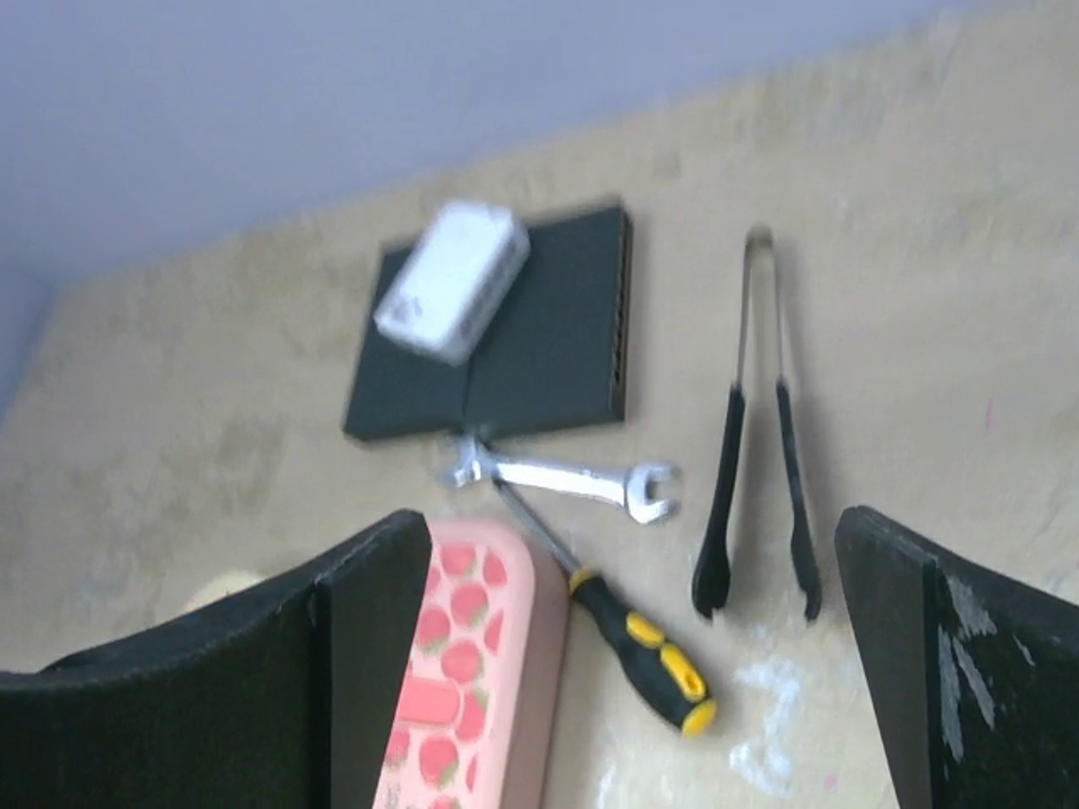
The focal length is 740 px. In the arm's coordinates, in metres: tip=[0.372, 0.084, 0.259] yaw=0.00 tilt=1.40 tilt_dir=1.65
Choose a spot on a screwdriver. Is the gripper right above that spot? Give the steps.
Screwdriver: at (661, 673)
Going straight down, the gripper lands at: (837, 731)
Offset right in the picture ≈ -0.073 m
Offset up in the picture ≈ 0.025 m
Picture right, in the arm's axes = (cos(yaw), sin(yaw)) = (cos(0.00), sin(0.00)) = (1.000, 0.000)
Picture up, in the arm's axes = (-sin(yaw), cos(yaw)) = (0.000, 1.000)
Move = offset right × picture right + offset up × picture up = -0.073 × (1.000, 0.000) + 0.025 × (0.000, 1.000) = (-0.073, 0.025) m
Target = tip + move = (0.372, 0.084) + (-0.073, 0.025) = (0.299, 0.109) m
Distance to move = √((-0.073)² + 0.025²) = 0.077 m
Lined up (within 0.02 m)? 0.077 ≥ 0.02, so no
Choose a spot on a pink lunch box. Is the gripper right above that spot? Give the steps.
Pink lunch box: at (467, 750)
Going straight down, the gripper lands at: (837, 731)
Offset right in the picture ≈ -0.163 m
Offset up in the picture ≈ -0.007 m
Picture right, in the arm's axes = (cos(yaw), sin(yaw)) = (cos(0.00), sin(0.00)) = (1.000, 0.000)
Picture up, in the arm's axes = (-sin(yaw), cos(yaw)) = (0.000, 1.000)
Move = offset right × picture right + offset up × picture up = -0.163 × (1.000, 0.000) + (-0.007) × (0.000, 1.000) = (-0.163, -0.007) m
Target = tip + move = (0.372, 0.084) + (-0.163, -0.007) = (0.209, 0.077) m
Distance to move = √((-0.163)² + (-0.007)²) = 0.163 m
Lined up (within 0.02 m)? 0.163 ≥ 0.02, so no
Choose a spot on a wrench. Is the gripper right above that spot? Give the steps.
Wrench: at (621, 487)
Going straight down, the gripper lands at: (837, 731)
Offset right in the picture ≈ -0.101 m
Offset up in the picture ≈ 0.134 m
Picture right, in the arm's axes = (cos(yaw), sin(yaw)) = (cos(0.00), sin(0.00)) = (1.000, 0.000)
Picture up, in the arm's axes = (-sin(yaw), cos(yaw)) = (0.000, 1.000)
Move = offset right × picture right + offset up × picture up = -0.101 × (1.000, 0.000) + 0.134 × (0.000, 1.000) = (-0.101, 0.134) m
Target = tip + move = (0.372, 0.084) + (-0.101, 0.134) = (0.271, 0.218) m
Distance to move = √((-0.101)² + 0.134²) = 0.168 m
Lined up (within 0.02 m)? 0.168 ≥ 0.02, so no
